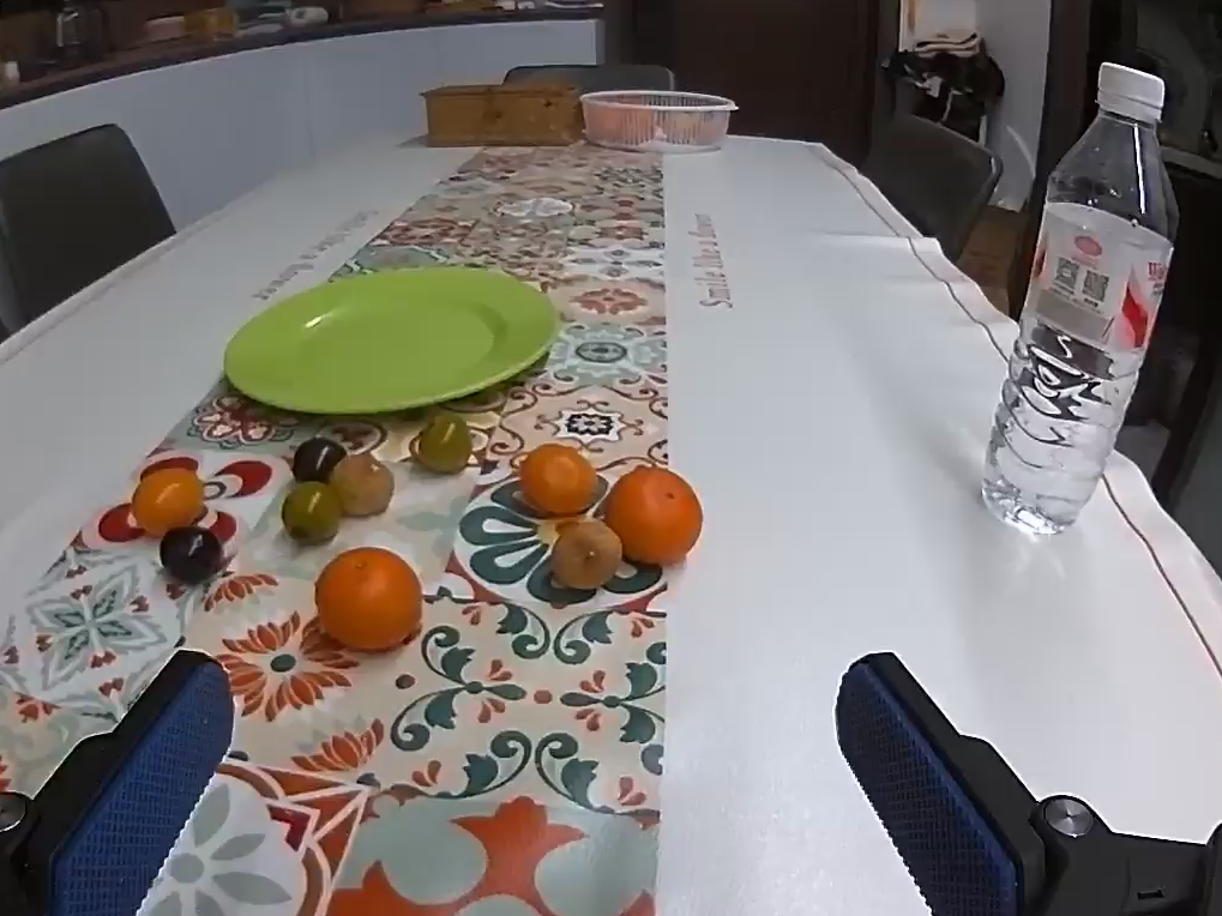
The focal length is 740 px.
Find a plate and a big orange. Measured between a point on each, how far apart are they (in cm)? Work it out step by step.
Plate: pixel (374, 343), depth ≈ 48.7 cm
Big orange: pixel (654, 511), depth ≈ 28.8 cm
Difference in the image plane ≈ 18.0 cm
Depth difference = 48.7 − 28.8 = 19.9 cm
Straight-line distance = √(difference in the image plane² + depth difference²) = √(18.0² + 19.9²) = 26.8 cm
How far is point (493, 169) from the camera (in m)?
0.983
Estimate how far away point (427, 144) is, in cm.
119.9
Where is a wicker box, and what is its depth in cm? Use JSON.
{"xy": [534, 110], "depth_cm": 112.7}
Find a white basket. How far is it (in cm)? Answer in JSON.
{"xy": [633, 121], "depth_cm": 109.5}
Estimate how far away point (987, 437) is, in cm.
37.7
